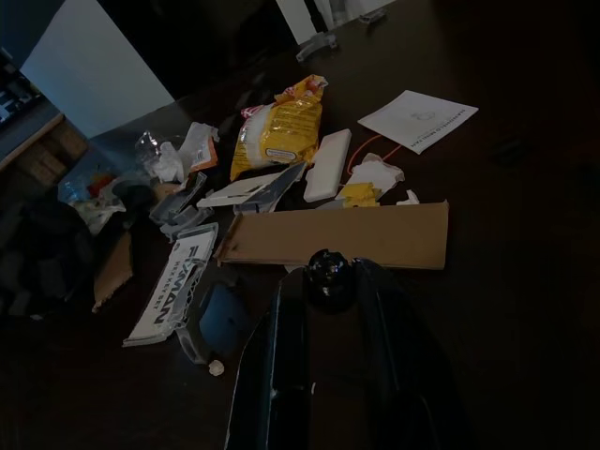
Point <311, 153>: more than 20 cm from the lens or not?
yes
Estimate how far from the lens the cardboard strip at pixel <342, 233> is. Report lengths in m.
Somewhere near 0.240 m.
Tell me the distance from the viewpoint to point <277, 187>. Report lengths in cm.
About 32.2 cm.
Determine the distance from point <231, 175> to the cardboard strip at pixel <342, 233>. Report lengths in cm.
18.9 cm
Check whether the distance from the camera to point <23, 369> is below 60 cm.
yes
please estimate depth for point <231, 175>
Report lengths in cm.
Roughly 39.2 cm.
